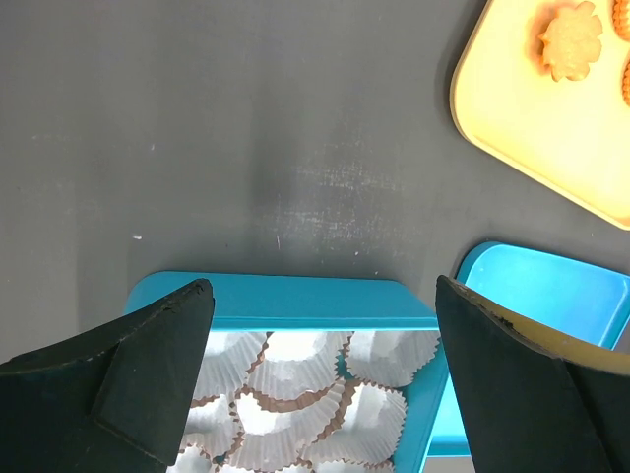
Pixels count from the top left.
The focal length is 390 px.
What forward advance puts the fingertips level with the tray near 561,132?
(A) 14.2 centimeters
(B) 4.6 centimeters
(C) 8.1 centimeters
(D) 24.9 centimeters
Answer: A
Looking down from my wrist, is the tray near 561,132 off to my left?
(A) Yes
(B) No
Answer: B
